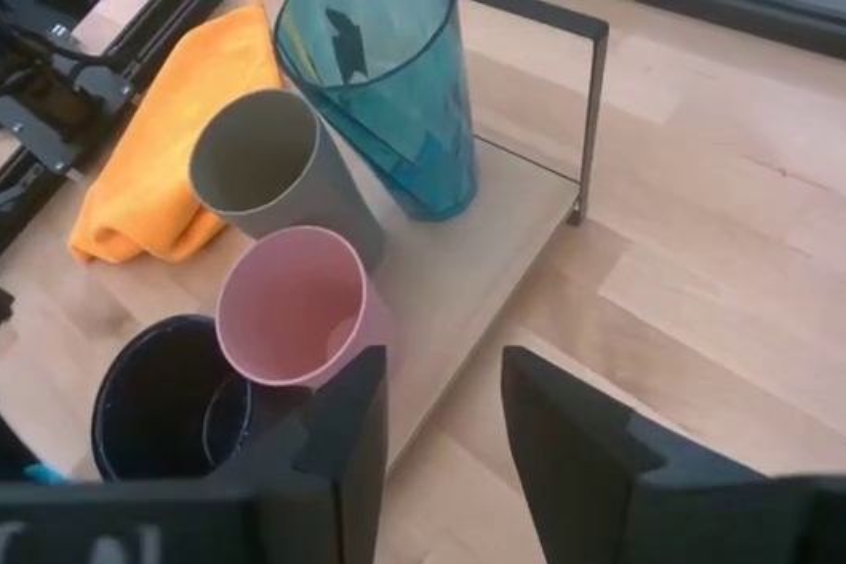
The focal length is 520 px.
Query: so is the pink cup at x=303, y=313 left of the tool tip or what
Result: yes
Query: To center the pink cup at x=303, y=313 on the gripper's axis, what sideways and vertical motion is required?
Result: To center the pink cup at x=303, y=313 on the tool axis, the gripper moves 2.9 inches to the left and 3.0 inches down.
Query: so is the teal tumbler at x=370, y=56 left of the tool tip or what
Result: yes
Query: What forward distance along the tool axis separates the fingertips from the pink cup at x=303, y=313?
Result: Close to 8.2 inches.
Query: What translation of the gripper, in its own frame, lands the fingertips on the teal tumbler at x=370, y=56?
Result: The gripper should go 1.1 inches to the left, 2.9 inches up and 8.0 inches forward.
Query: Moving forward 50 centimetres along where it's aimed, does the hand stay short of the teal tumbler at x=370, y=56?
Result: no
